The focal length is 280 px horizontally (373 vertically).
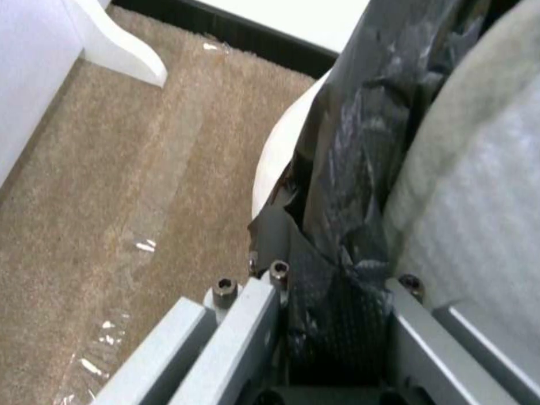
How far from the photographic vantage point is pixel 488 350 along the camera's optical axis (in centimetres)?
7.3

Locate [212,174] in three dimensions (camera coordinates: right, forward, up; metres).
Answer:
(-0.089, 0.435, 0.033)

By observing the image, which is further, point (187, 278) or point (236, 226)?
point (236, 226)

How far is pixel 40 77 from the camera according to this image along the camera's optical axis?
1.298ft

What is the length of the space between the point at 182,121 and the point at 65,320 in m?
0.262

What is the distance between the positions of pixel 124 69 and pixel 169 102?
0.086 metres

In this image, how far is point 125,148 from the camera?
430 millimetres

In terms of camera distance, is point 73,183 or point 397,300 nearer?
point 397,300

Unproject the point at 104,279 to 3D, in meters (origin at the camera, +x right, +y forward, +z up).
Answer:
(-0.217, 0.366, -0.076)

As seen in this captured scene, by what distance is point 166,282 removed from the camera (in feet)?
1.232

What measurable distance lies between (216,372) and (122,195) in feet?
1.303

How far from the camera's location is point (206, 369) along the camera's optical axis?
2.57 inches

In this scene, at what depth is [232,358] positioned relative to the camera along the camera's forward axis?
6.8cm

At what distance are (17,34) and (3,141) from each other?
104 millimetres

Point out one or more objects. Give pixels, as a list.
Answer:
- white wall [278,161]
- black bag [351,138]

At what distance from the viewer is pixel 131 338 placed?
34.9cm

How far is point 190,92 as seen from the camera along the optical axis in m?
0.478

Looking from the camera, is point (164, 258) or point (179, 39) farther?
point (179, 39)
